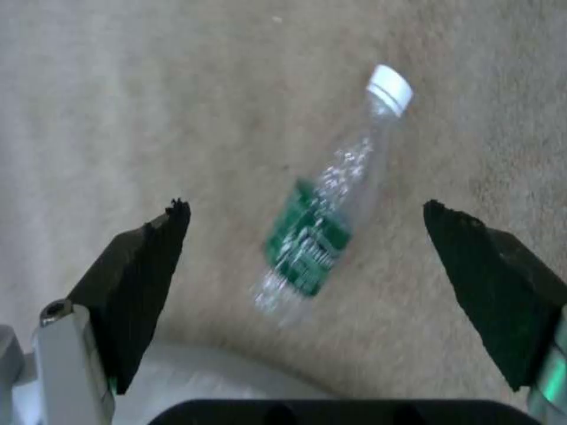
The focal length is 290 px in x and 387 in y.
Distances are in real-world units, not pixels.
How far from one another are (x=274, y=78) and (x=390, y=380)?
0.25 m

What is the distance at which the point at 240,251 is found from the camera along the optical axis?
31.2cm

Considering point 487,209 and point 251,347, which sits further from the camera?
point 251,347

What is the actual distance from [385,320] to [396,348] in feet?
0.08

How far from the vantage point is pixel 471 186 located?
0.793ft

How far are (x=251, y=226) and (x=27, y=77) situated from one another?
31.5cm

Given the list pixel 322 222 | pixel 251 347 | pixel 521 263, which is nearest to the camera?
pixel 521 263

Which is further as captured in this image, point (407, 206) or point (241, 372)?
point (241, 372)

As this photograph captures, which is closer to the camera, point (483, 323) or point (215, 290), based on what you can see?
point (483, 323)

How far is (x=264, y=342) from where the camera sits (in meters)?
0.32

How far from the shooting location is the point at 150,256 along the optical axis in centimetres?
9.3

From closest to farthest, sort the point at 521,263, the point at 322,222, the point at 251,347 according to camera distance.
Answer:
the point at 521,263
the point at 322,222
the point at 251,347

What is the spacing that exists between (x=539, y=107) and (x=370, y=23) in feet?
0.46

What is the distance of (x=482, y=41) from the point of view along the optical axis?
0.22 metres

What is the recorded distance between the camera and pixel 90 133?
13.42 inches

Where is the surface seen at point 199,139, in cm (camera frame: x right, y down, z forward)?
(-8.9, -5.9, 30.4)

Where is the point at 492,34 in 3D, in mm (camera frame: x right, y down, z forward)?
(161, -104, 220)

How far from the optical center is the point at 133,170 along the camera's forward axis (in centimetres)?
33.3

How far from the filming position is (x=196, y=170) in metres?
0.31

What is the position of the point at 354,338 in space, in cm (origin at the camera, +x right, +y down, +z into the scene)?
(7.2, 9.5, 29.3)

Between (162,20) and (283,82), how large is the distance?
137 millimetres

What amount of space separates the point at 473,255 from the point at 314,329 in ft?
0.74

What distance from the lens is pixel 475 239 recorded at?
0.10 m
